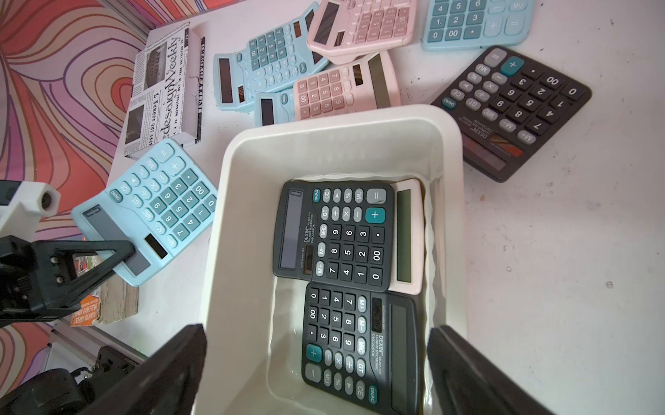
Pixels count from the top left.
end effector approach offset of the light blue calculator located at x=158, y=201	0.202 metres
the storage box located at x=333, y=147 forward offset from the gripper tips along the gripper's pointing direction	0.173 metres
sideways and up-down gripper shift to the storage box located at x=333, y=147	0.010 metres to the right / 0.034 metres up
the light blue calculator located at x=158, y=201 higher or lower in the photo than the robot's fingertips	higher
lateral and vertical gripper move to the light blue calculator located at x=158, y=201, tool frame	0.207 metres to the left / 0.037 metres down
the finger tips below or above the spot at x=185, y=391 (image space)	above
